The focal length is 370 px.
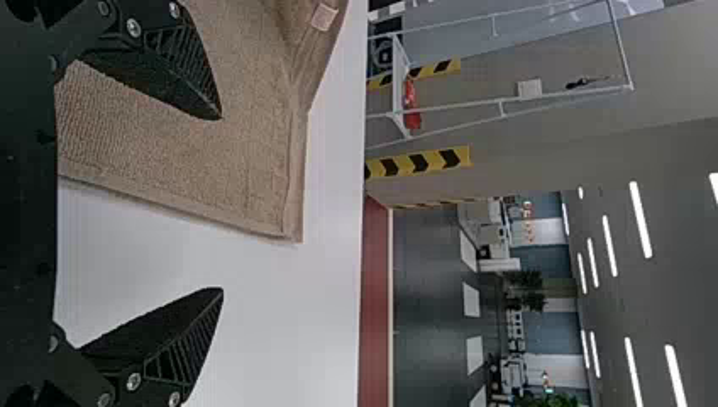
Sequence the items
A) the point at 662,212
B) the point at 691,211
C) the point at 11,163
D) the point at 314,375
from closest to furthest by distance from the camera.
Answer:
1. the point at 11,163
2. the point at 314,375
3. the point at 691,211
4. the point at 662,212

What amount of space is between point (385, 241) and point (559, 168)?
1.388m

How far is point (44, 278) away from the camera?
10.4cm

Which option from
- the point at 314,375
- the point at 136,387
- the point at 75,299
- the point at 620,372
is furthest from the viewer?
the point at 620,372

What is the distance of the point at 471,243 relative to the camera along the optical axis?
25.971ft

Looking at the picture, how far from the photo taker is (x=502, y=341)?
443.64 inches

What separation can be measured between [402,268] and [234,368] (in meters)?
3.109

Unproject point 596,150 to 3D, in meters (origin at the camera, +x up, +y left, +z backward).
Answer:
(0.281, -1.260, -1.978)

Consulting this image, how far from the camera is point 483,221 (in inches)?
278.28

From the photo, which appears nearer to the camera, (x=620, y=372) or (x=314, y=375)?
(x=314, y=375)

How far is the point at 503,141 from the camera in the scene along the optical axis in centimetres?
205.2

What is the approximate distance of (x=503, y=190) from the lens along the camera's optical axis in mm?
2599

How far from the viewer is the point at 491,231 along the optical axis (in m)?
8.103

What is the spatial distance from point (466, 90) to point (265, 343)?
7.155 feet

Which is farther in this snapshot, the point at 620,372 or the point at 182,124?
the point at 620,372

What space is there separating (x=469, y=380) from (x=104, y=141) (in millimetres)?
6827

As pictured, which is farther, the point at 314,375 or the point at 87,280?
the point at 314,375

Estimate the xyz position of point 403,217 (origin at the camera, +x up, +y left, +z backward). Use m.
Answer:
(-0.155, -0.384, -3.595)

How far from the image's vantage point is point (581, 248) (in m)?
10.393

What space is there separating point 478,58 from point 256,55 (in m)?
2.205

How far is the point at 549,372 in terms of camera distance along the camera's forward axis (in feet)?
40.795

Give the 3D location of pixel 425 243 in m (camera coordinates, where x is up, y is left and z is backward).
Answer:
(-0.479, -0.712, -4.271)

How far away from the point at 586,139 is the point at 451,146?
0.697 meters
